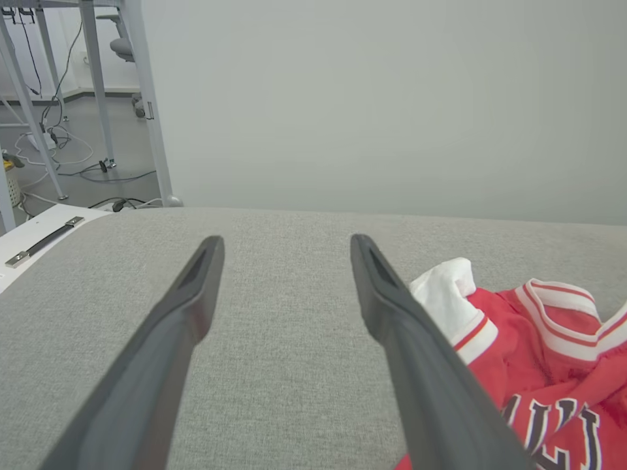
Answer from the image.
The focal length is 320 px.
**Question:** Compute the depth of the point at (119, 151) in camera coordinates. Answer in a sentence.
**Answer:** Measured from the camera, the point at (119, 151) is 161.0 cm away.

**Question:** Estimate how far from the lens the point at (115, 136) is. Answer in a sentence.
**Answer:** The point at (115, 136) sits 180.7 cm from the camera.

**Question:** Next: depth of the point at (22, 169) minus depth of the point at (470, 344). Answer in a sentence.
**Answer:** Relative to the point at (470, 344), the point at (22, 169) is further back by 108.3 cm.

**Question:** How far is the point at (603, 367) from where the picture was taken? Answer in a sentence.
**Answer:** The camera sees the point at (603, 367) at a depth of 24.4 cm.

